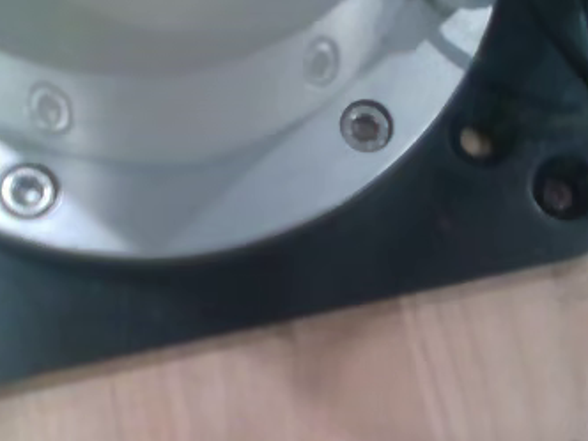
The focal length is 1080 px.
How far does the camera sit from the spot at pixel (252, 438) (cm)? 18.1
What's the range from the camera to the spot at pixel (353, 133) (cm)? 15.0
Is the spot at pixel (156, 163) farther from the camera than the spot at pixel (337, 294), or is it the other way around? spot at pixel (337, 294)
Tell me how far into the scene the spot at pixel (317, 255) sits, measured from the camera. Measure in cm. 16.7
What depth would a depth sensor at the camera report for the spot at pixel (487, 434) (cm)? 18.4
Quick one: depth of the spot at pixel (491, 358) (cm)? 18.7
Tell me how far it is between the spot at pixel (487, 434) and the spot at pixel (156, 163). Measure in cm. 8.5
